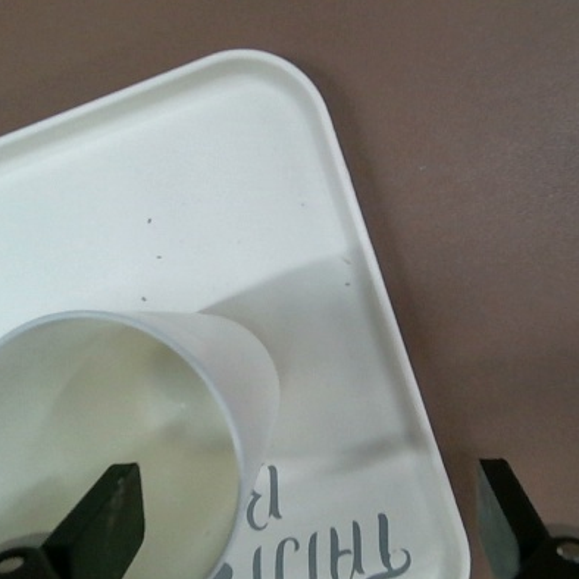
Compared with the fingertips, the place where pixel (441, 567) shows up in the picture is lower.
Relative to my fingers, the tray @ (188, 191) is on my left.
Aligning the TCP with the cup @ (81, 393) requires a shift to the left.
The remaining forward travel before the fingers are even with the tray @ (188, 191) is 0.060 m.
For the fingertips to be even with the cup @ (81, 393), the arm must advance 0.028 m.
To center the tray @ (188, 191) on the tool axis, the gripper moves 0.048 m left and 0.081 m up.
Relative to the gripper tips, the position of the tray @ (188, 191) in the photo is higher.
